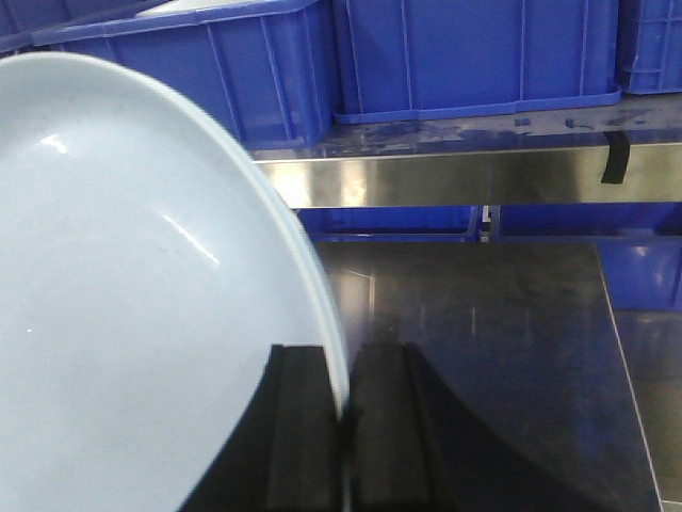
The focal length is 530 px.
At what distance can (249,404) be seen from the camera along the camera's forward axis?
3.77 inches

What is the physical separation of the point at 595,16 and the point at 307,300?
613 mm

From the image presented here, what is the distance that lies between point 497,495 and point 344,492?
0.026 m

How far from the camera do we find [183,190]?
0.499 feet

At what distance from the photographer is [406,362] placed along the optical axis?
10.6 centimetres

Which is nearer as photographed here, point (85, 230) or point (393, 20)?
point (85, 230)

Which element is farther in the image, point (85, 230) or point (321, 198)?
point (321, 198)

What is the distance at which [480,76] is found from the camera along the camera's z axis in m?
0.656

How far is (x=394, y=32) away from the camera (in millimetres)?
657

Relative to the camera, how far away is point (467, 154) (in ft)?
1.701

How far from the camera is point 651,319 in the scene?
3.318 ft

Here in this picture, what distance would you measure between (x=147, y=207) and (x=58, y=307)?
45 millimetres

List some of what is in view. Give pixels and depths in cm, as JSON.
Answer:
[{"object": "white plate", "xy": [140, 300], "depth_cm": 16.0}]

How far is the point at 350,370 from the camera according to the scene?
0.347ft

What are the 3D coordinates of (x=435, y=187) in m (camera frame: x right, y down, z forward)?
(0.098, -0.052, 0.547)

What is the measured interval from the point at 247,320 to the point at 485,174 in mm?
421

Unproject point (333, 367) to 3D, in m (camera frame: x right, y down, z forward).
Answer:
(-0.002, 0.026, 0.105)
